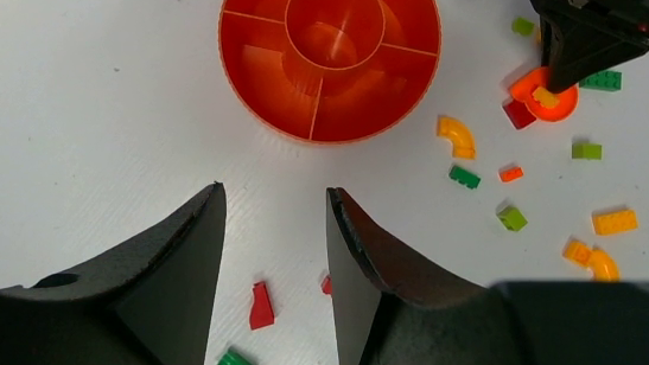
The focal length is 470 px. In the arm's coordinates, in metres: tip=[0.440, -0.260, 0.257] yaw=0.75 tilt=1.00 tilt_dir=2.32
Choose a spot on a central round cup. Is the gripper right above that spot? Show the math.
Central round cup: at (335, 23)
Spot straight below the gripper: (283, 195)
Error right in the image ≈ 0.038 m
Error up in the image ≈ 0.135 m
Image right, in the arm's axes = (cos(yaw), sin(yaw)) = (cos(0.75), sin(0.75)) = (0.732, 0.682)
Image up, in the arm's axes = (-sin(yaw), cos(yaw)) = (-0.682, 0.732)
Move = error right · image right + error up · image up = 0.038 · (0.732, 0.682) + 0.135 · (-0.682, 0.732) = (-0.064, 0.125) m
Target = tip + move = (0.440, -0.260) + (-0.064, 0.125) = (0.376, -0.135) m
Distance to move = √((-0.064)² + 0.125²) = 0.140 m
Lined up (within 0.02 m)? 0.140 ≥ 0.02, so no
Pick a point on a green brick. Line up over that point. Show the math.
Green brick: at (611, 83)
Spot straight below the gripper: (283, 195)
Error right in the image ≈ 0.282 m
Error up in the image ≈ 0.100 m
Image right, in the arm's axes = (cos(yaw), sin(yaw)) = (cos(0.75), sin(0.75)) = (0.732, 0.682)
Image up, in the arm's axes = (-sin(yaw), cos(yaw)) = (-0.682, 0.732)
Move = error right · image right + error up · image up = 0.282 · (0.732, 0.682) + 0.100 · (-0.682, 0.732) = (0.138, 0.266) m
Target = tip + move = (0.440, -0.260) + (0.138, 0.266) = (0.578, 0.006) m
Distance to move = √(0.138² + 0.266²) = 0.300 m
Lined up before moving (within 0.02 m)? 0.300 ≥ 0.02, so no
